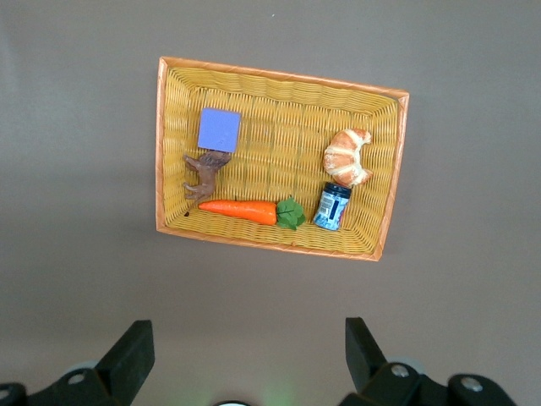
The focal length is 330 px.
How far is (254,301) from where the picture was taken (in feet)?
2.13

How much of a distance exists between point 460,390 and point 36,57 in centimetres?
71.9

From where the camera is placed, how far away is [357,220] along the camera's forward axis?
0.60 m

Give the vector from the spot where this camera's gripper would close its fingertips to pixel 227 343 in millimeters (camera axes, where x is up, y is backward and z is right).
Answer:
(-226, -505, -81)

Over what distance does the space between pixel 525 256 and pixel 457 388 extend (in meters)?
0.68

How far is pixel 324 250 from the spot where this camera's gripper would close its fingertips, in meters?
0.41

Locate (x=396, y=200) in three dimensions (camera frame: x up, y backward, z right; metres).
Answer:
(0.008, -0.602, 0.229)

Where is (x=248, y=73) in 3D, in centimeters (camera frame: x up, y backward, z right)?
(19.9, -49.6, -3.6)

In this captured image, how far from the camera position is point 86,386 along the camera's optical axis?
0.324 ft

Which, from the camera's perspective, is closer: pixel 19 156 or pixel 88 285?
pixel 19 156

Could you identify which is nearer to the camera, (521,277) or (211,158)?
(211,158)

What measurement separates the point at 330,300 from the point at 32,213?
59.7cm

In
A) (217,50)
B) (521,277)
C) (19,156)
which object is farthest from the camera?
(521,277)

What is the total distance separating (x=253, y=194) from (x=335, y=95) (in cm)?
22.2

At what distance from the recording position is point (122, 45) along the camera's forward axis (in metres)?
0.55

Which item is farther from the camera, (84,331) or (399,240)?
(84,331)

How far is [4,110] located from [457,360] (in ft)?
3.26

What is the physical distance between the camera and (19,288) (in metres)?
0.65

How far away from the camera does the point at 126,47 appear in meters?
0.55

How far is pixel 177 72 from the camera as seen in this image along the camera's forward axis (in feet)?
1.68

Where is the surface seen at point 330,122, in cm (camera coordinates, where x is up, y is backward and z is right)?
(14.2, -56.7, 10.0)

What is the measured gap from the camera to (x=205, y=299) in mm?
648

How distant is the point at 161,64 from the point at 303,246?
36.8 centimetres

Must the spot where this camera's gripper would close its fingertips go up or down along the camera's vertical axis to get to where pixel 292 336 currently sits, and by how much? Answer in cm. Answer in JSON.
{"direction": "down", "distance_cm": 20.9}

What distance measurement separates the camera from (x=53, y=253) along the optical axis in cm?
63.1

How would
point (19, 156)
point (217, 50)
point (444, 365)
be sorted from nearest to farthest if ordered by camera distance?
point (217, 50)
point (19, 156)
point (444, 365)

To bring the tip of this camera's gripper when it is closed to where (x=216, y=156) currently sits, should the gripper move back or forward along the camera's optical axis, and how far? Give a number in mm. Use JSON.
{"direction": "forward", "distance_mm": 394}
